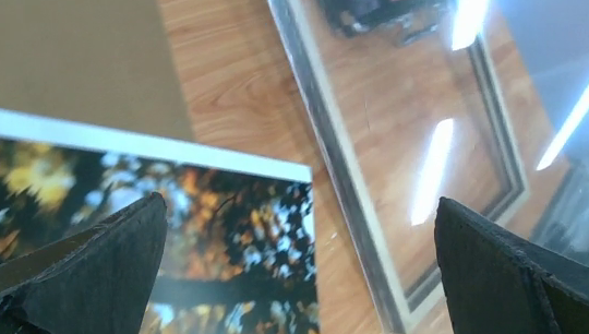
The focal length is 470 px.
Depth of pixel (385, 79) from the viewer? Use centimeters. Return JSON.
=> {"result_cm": 56.3}
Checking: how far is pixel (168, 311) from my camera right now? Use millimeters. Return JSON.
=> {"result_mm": 342}
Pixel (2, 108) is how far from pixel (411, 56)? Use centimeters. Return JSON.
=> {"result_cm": 47.1}
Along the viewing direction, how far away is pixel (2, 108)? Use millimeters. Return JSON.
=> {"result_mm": 303}
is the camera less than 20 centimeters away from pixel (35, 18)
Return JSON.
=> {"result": false}
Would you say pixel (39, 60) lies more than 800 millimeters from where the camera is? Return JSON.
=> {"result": false}
